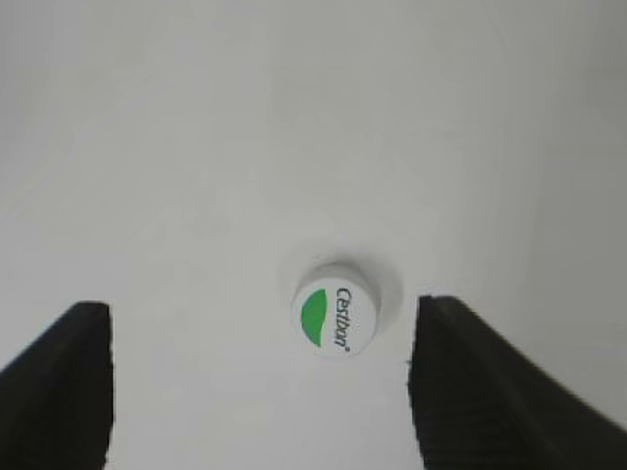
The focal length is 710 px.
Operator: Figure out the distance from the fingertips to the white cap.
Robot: 118 millimeters.
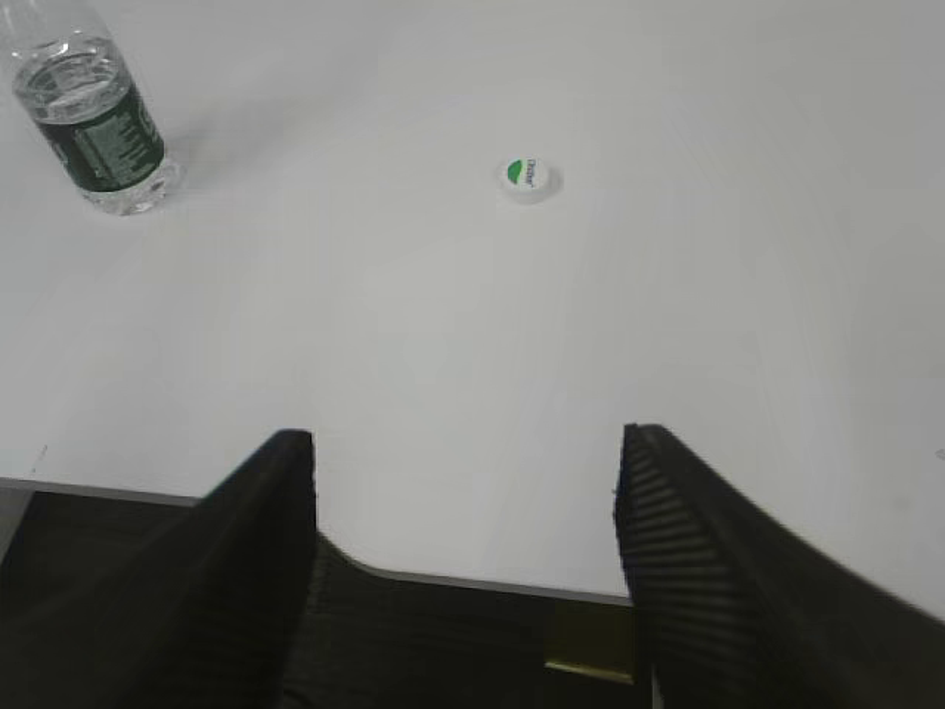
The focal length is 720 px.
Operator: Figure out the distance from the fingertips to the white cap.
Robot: 354 millimeters.
